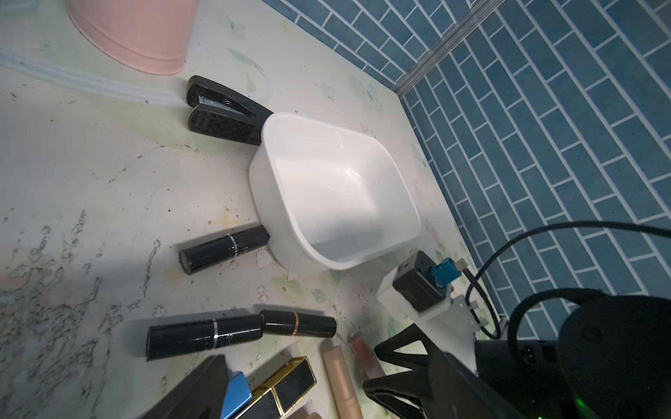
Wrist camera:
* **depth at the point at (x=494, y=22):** 62.6 centimeters
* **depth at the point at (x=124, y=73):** 21.7 centimeters
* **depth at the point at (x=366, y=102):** 58.1 centimeters
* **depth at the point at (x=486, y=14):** 63.3 centimeters
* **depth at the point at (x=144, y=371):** 15.2 centimeters
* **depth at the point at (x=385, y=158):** 37.4 centimeters
